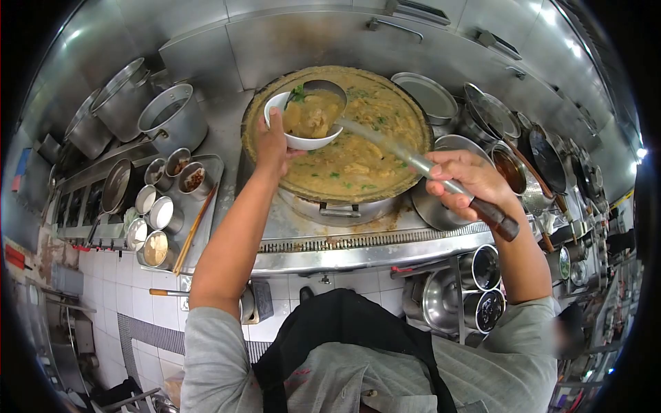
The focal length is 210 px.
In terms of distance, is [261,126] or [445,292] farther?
[445,292]

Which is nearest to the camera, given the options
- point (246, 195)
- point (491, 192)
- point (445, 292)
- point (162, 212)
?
point (491, 192)

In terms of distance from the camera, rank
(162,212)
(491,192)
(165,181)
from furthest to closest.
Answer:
(165,181) → (162,212) → (491,192)

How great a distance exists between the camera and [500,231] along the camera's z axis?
18.3cm

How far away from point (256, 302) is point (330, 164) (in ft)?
2.586

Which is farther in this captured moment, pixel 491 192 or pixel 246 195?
pixel 246 195

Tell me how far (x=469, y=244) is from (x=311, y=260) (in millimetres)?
574

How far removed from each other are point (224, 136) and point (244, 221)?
65.7 cm

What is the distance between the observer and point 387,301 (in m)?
1.168

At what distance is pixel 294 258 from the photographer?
614 millimetres

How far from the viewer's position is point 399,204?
28.87 inches

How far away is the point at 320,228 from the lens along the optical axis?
27.43 inches

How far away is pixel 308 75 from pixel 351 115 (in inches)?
10.39

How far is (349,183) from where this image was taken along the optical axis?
0.497 metres

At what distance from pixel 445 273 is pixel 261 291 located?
923 millimetres

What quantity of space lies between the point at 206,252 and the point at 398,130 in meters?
0.567

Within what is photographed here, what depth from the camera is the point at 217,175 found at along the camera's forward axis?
0.686m

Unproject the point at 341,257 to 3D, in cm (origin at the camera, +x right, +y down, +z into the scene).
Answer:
(4.5, 13.7, 61.7)

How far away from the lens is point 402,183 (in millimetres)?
495

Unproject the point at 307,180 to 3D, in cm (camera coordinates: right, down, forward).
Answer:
(-4.5, -7.3, 49.6)

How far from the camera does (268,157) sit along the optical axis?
338 millimetres

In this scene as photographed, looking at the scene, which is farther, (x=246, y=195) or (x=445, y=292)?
(x=445, y=292)

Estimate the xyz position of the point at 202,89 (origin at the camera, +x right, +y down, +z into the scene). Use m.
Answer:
(-0.649, -0.642, 0.831)
